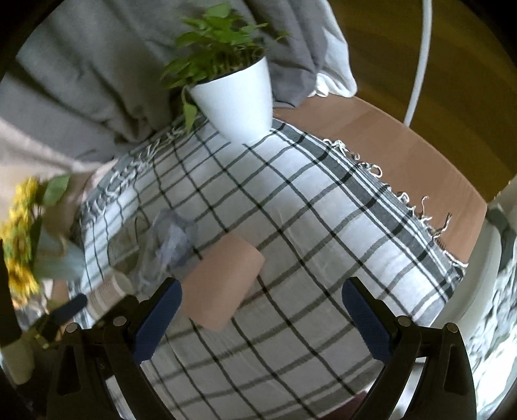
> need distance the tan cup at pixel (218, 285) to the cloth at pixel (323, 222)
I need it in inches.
Just about 6.5 inches.
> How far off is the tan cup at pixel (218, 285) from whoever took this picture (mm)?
It's roughly 204 millimeters from the lens.
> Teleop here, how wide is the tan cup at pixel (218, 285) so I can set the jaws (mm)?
Somewhere near 64 millimeters.
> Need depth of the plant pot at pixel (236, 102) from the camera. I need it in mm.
Roughly 273 millimeters from the viewpoint.
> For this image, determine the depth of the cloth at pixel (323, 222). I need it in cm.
Looks like 27.0 centimeters.
